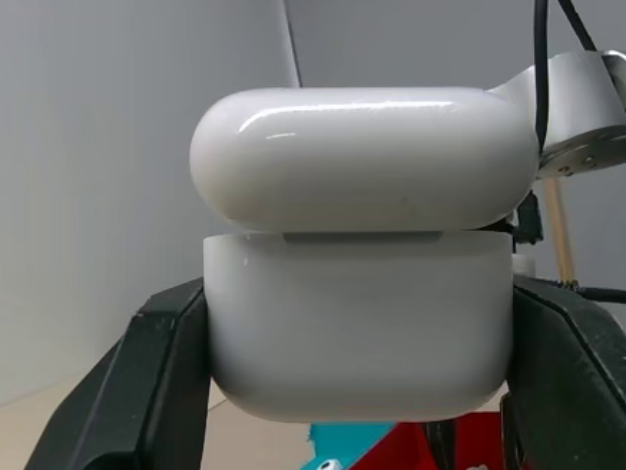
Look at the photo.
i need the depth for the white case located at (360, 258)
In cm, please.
8.6 centimeters.
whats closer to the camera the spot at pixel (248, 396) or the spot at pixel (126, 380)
The spot at pixel (126, 380).
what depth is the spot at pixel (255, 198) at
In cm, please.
7.7 centimeters.
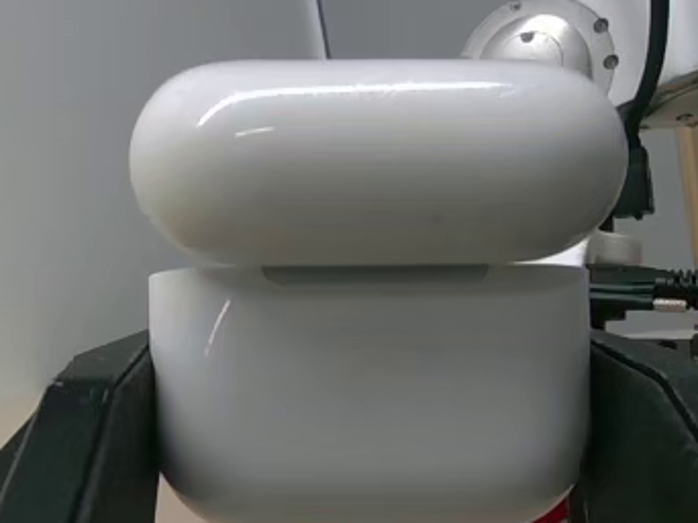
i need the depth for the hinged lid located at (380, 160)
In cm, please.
7.5 centimeters.
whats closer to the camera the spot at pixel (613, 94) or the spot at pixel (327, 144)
The spot at pixel (327, 144).
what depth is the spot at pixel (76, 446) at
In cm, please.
6.7 centimeters.
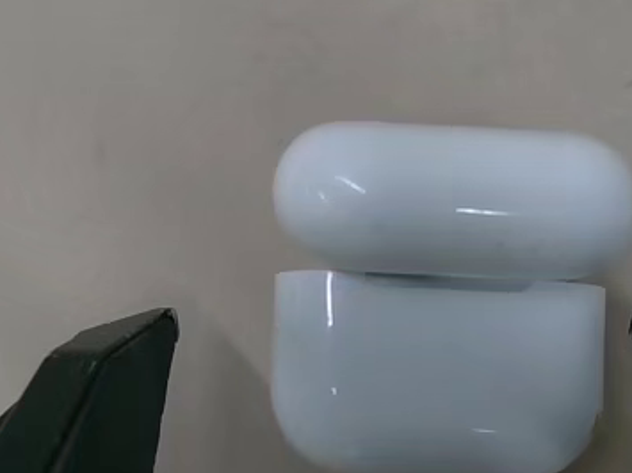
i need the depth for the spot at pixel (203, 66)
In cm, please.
12.1 centimeters.
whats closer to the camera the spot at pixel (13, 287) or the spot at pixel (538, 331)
The spot at pixel (538, 331).
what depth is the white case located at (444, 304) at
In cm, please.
9.0 centimeters.
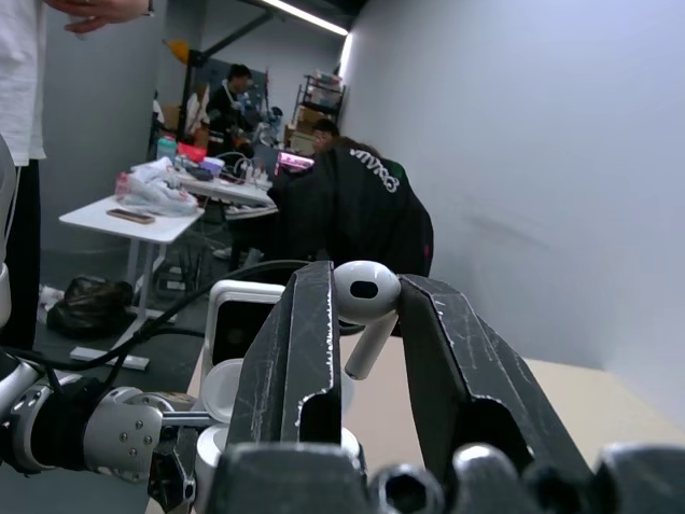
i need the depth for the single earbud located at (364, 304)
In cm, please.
10.1 centimeters.
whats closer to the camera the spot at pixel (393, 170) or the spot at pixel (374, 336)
The spot at pixel (374, 336).
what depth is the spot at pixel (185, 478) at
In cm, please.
14.2 centimeters.
